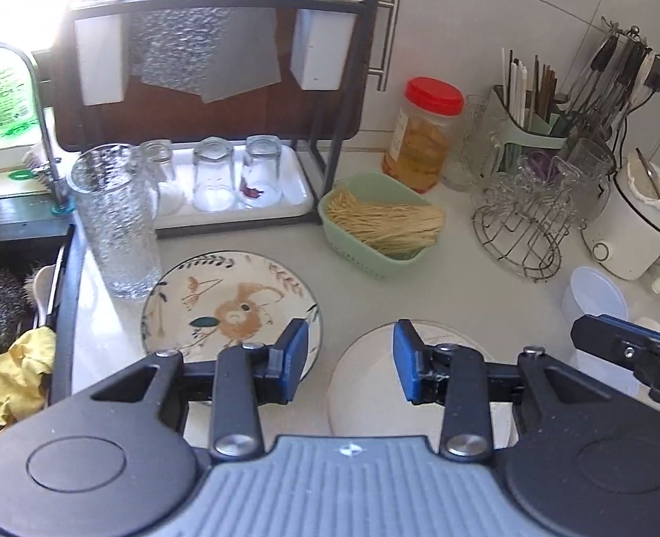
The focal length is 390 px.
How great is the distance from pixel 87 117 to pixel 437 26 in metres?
0.50

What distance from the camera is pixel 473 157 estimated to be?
23.53 inches

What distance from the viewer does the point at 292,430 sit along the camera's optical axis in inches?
13.72

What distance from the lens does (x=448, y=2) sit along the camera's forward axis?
1.528 feet

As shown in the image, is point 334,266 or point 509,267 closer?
point 334,266

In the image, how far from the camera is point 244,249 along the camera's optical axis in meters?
0.48

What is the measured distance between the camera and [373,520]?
4.6 cm

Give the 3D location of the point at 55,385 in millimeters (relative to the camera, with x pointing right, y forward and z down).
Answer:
(-281, 316, 125)

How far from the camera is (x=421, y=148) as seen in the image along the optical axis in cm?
56.9

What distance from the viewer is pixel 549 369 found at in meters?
0.09

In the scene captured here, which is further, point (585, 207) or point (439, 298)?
point (585, 207)

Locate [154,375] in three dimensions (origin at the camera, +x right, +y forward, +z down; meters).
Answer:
(-0.043, 0.088, 0.027)

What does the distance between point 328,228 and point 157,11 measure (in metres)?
0.30

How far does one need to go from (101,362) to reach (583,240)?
0.79m

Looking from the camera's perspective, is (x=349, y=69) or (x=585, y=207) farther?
(x=585, y=207)

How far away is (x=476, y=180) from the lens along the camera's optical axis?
60.3cm

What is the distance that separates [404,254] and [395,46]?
1.029 ft
